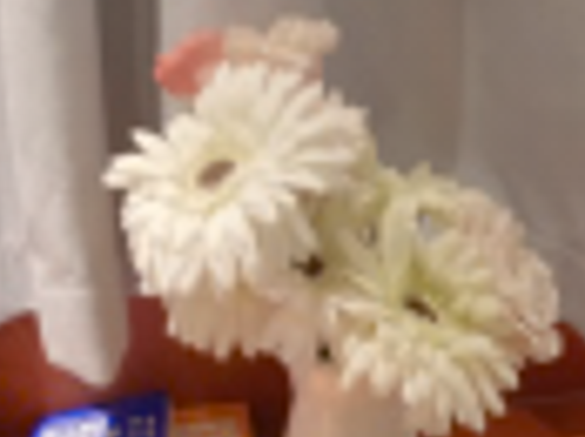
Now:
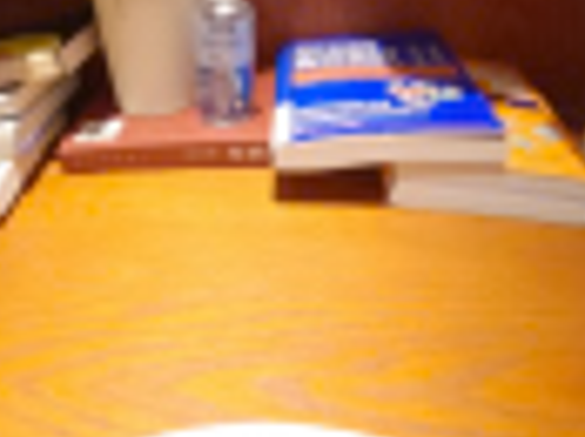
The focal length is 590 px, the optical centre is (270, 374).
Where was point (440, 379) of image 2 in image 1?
out of view
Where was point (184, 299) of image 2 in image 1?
out of view
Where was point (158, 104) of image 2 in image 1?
out of view
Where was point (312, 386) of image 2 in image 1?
out of view
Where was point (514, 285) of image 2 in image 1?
out of view
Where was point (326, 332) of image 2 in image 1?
out of view
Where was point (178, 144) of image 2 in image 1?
out of view
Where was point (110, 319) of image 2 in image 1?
out of view
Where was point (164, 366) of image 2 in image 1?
out of view
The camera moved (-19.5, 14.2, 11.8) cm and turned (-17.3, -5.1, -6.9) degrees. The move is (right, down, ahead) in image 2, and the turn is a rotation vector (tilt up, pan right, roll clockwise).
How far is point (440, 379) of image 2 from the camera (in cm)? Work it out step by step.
Same point in image 1: out of view, so can't triangulate
Estimated depth ~ 27.5 cm
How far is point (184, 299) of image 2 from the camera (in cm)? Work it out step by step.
Same point in image 1: out of view, so can't triangulate
Estimated depth ~ 31.5 cm
